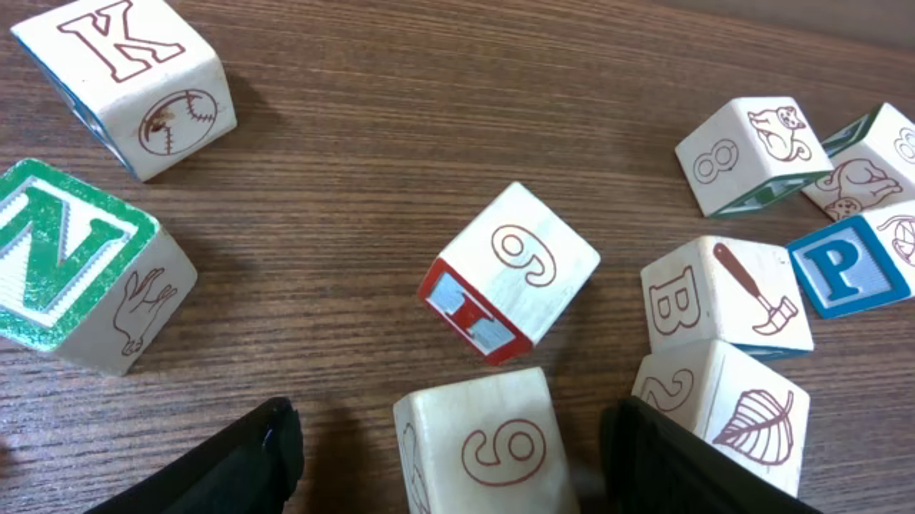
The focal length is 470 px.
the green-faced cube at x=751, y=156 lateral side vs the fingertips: right
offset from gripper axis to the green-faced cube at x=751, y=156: 0.10 meters right, then 0.04 meters up
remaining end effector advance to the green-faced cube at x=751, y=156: 0.08 meters
